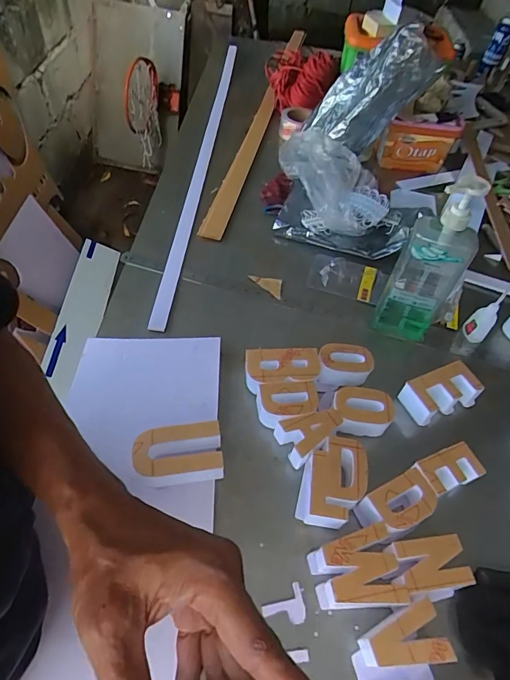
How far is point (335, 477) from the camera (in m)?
0.525
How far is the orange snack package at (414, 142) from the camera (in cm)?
104.8
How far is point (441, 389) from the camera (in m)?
0.617
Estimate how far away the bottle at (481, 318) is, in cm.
72.1
